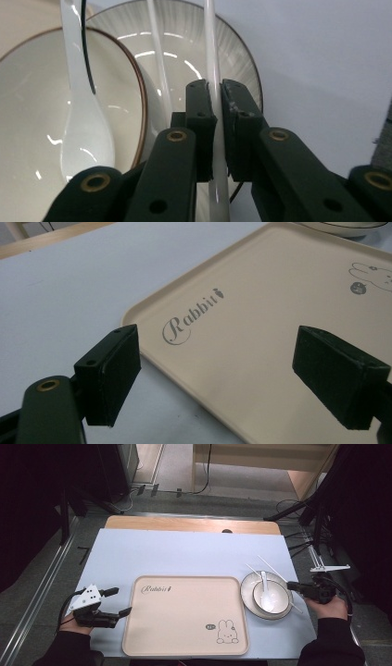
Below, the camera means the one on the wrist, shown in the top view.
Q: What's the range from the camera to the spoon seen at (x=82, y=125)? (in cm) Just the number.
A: 14.9
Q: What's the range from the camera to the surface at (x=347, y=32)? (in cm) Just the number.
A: 16.5
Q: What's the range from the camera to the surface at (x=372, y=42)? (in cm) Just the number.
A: 15.8
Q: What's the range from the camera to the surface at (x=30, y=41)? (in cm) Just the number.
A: 13.6
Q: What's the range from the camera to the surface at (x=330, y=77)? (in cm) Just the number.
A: 15.8
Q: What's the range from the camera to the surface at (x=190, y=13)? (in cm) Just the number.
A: 17.4
